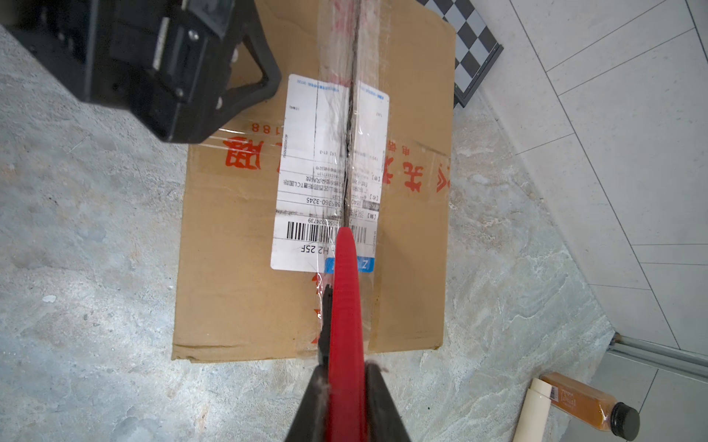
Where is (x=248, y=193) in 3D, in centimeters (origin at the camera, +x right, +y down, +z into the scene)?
(-6.0, -2.8, 16.2)

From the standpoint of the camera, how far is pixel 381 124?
0.192 meters

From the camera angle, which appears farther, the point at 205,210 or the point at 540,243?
the point at 540,243

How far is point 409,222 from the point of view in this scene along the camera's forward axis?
0.200 m

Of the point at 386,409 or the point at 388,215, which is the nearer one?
the point at 386,409

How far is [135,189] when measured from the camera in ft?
0.825

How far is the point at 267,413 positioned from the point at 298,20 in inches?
13.97

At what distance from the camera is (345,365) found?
76mm

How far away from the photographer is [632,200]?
378 millimetres

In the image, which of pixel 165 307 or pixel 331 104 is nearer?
pixel 331 104

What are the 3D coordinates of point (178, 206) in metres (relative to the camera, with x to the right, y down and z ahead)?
(-0.171, -0.033, 0.263)

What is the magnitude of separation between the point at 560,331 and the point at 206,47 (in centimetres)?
63.0

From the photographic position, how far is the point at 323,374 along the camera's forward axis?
8.0cm

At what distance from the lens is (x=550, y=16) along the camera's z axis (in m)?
0.320

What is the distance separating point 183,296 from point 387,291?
13.6cm

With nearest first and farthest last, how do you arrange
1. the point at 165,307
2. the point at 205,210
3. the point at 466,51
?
the point at 205,210, the point at 165,307, the point at 466,51

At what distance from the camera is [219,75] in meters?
0.108

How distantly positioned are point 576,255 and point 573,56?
0.348 metres

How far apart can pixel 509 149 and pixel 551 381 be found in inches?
14.68

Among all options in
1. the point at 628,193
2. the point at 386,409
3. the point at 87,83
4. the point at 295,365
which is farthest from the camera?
the point at 628,193

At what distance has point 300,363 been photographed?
302mm

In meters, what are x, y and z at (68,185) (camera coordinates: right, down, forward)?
(-0.256, -0.049, 0.235)

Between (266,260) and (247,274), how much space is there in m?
0.014
